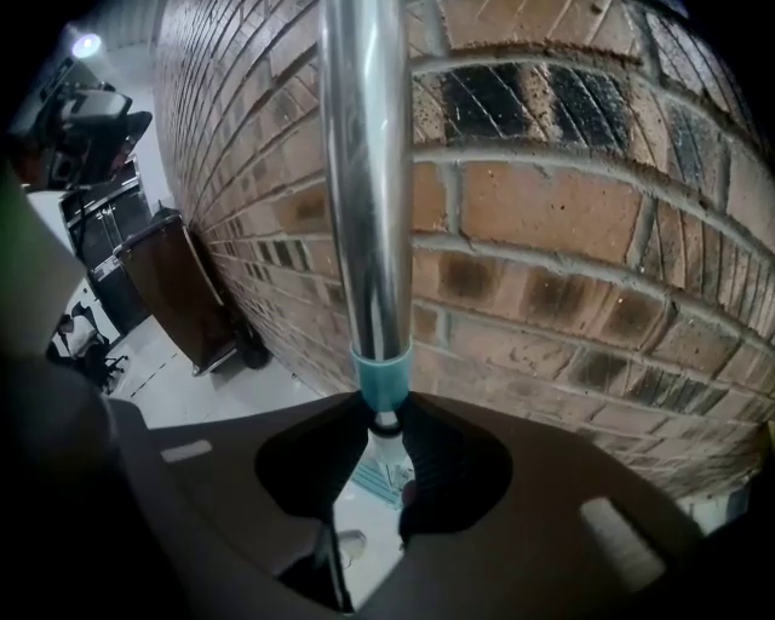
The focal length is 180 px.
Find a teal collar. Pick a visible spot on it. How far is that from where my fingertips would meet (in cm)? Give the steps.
Where the fingertips would meet: at (377, 389), depth ≈ 10.7 cm
Teal collar: at (382, 378), depth ≈ 8.2 cm
Ahead = object depth - fingertip depth = 8.2 - 10.7 = -2.5 cm
Right of the fingertips ≈ 0.4 cm
Down from the fingertips ≈ -1.8 cm
Distance = √(ahead² + right² + down²) = √((-2.5)² + 0.4² + (-1.8)²) = 3.1 cm
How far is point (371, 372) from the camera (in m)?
0.082
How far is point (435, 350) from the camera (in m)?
0.202
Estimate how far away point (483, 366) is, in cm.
17.5
